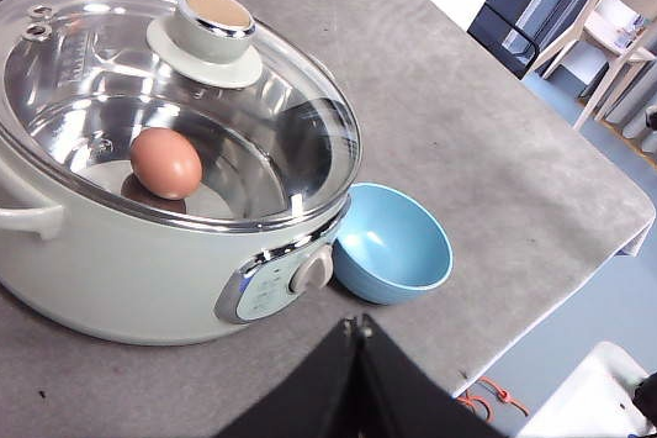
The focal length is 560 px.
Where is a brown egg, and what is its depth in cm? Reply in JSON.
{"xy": [165, 163], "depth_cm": 38.2}
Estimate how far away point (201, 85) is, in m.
0.33
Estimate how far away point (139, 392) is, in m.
0.35
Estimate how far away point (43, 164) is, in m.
0.27
